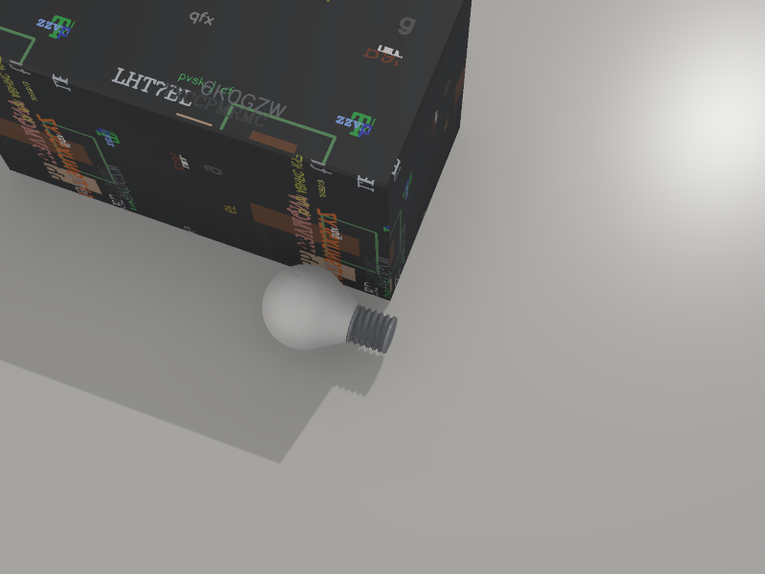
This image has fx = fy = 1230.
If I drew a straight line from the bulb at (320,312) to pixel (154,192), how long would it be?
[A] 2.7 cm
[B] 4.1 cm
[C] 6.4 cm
C
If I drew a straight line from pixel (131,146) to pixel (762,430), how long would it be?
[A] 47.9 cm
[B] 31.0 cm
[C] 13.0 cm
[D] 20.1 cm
D
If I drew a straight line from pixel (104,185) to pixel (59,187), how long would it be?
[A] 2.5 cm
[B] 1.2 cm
A
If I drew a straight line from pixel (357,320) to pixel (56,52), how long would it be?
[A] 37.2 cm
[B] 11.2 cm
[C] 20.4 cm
B
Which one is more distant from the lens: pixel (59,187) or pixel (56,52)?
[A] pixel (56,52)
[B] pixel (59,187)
B
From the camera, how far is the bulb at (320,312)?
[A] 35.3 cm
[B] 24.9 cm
A
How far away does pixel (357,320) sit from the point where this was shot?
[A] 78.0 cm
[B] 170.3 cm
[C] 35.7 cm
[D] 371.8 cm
C
